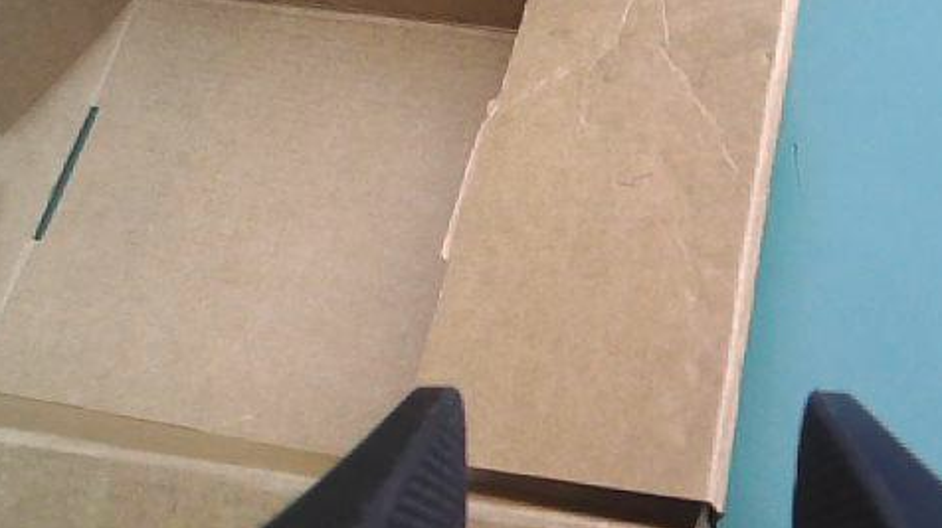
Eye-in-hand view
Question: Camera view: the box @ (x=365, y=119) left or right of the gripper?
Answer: That's left.

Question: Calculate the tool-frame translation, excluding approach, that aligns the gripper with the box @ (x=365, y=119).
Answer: You'd move 3.9in to the left and 1.2in down.

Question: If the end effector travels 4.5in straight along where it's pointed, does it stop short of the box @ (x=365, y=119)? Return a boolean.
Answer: True

